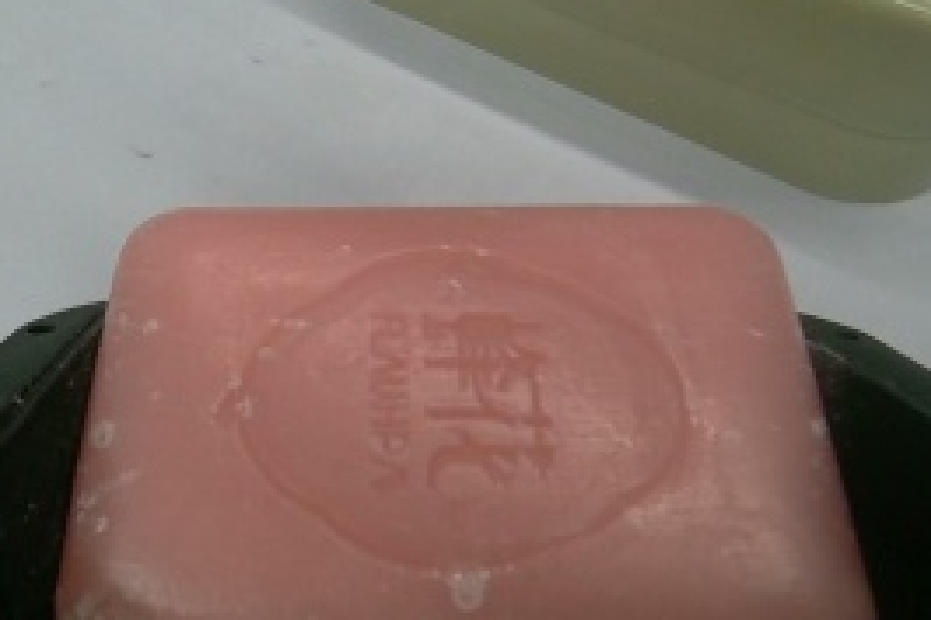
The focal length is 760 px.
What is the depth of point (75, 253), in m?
0.118
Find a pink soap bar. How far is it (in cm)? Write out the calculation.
Location: (456, 485)
Edge pixels: (82, 453), (831, 453)
Span in pixels = 831 − 82 = 749 px
Real span ≈ 7.2 cm
Depth = focal length × real span / span in pixels = 760 × 7.2 / 749 = 7.3 cm
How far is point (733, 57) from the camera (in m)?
0.110
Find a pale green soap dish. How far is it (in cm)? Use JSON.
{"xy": [824, 29], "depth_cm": 10.1}
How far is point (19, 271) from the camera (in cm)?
11.6
